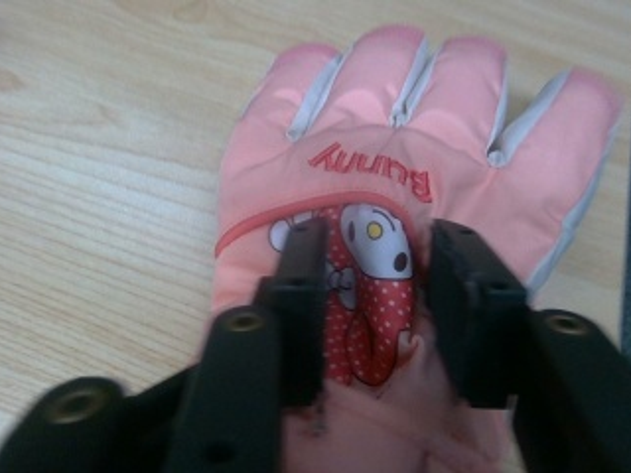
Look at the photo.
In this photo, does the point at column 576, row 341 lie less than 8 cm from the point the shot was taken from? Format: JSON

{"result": true}

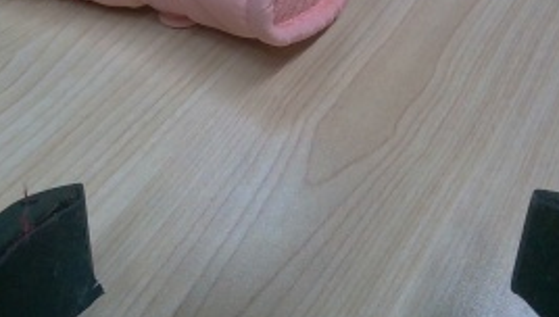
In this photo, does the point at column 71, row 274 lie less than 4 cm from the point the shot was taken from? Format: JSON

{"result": false}

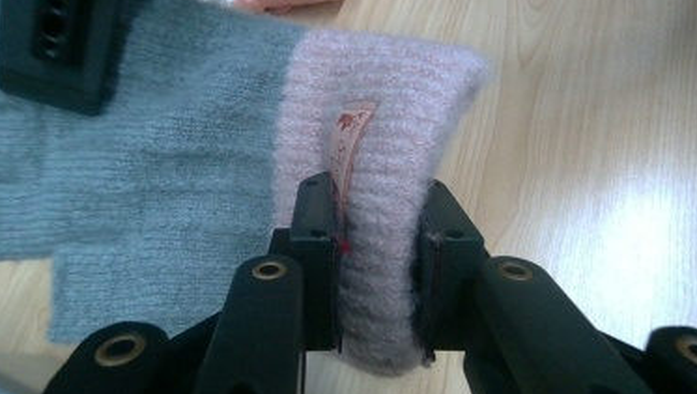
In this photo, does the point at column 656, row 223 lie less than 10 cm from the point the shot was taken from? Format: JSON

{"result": false}

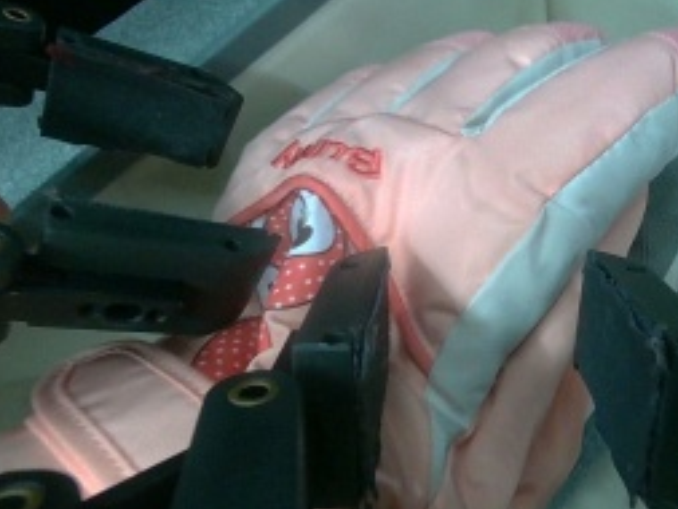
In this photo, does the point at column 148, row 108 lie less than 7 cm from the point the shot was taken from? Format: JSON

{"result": false}

